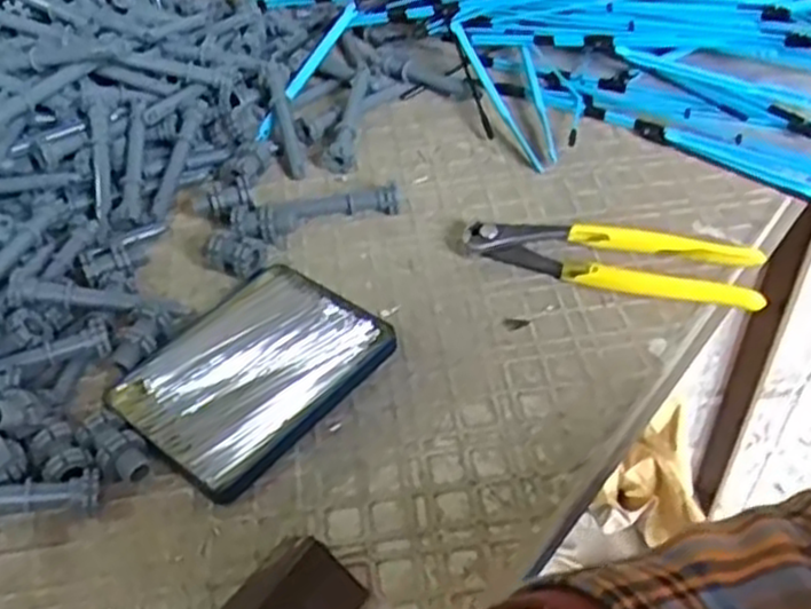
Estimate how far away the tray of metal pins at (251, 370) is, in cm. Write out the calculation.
Opposite edges: (164, 455), (337, 293)
Real size across the line of sight ≈ 12.4 cm
Size in the image = √((337 - 164)² + (455 - 293)²) = 237 px
Focal length ≈ 850 px
Distance = focal length × real size / size in the image = 850 × 12.4 / 237 = 44.5 cm
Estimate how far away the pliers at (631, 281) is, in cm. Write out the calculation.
Opposite edges: (467, 250), (756, 290)
Real size across the line of sight ≈ 16.6 cm
Size in the image = √((756 - 467)² + (290 - 250)²) = 292 px
Distance = focal length × real size / size in the image = 850 × 16.6 / 292 = 48.3 cm
